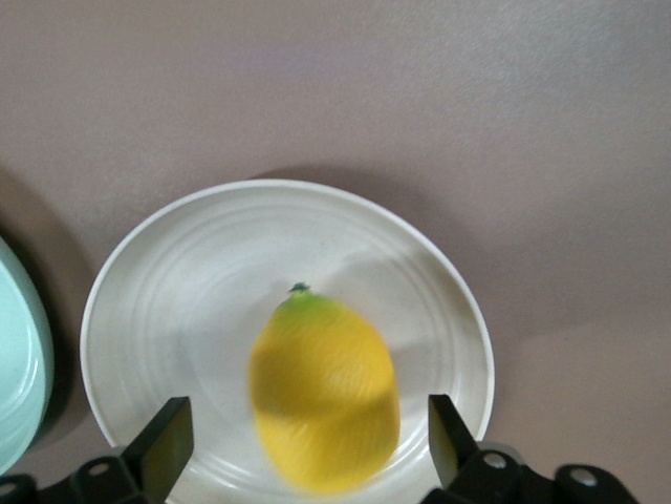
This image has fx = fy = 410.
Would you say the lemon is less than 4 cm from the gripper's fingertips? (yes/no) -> Yes.
